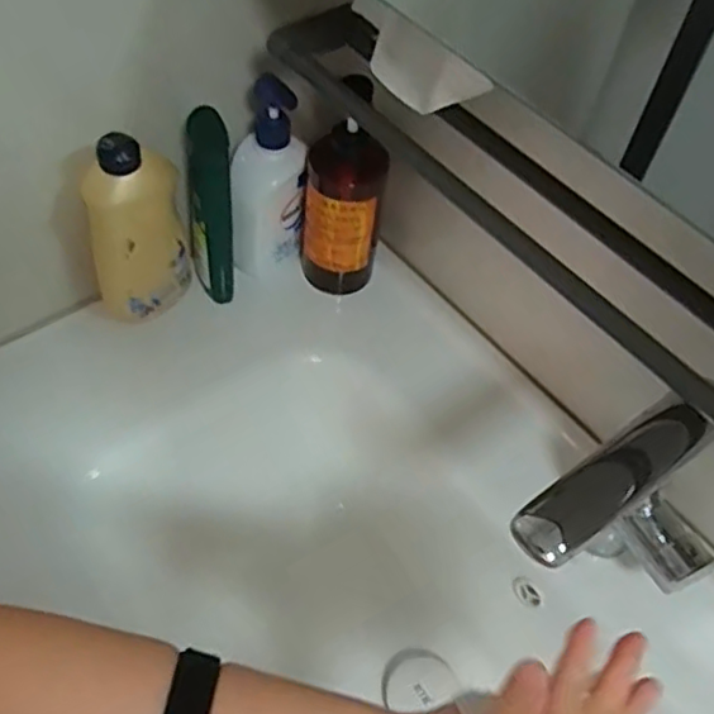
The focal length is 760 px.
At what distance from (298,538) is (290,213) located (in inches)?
12.08

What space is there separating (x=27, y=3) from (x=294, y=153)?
0.875 feet

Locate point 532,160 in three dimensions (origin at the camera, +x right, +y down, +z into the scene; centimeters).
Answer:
(10.4, -11.7, 45.9)

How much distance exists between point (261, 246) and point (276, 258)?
20 millimetres

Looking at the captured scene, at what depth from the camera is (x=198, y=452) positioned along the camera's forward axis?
702 millimetres

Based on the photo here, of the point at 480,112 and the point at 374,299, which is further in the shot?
the point at 374,299

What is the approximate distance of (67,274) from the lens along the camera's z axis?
72.0cm

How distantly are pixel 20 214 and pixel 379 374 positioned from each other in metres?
0.350

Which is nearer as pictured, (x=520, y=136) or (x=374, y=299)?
(x=520, y=136)

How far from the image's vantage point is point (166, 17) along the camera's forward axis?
57.3 cm

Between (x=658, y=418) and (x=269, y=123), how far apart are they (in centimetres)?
40.8

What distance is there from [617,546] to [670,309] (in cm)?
20.4

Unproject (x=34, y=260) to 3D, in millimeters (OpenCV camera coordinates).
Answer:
(-299, -90, 699)

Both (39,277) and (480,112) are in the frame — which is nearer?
(480,112)

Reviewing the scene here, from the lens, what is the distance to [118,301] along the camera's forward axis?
68.4cm

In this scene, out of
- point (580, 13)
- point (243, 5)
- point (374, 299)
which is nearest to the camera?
point (243, 5)

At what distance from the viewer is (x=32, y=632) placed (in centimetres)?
32.5

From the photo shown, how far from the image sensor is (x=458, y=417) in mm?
701

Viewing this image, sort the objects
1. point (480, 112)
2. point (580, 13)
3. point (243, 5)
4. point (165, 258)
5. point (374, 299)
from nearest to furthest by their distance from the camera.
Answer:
point (480, 112)
point (243, 5)
point (165, 258)
point (374, 299)
point (580, 13)

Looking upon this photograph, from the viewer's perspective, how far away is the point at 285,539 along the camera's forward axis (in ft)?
2.337

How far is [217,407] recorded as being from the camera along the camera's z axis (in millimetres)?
710

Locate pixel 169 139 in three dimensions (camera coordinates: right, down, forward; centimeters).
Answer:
(-16.4, -18.9, 66.4)

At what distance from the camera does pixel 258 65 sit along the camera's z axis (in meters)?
0.655
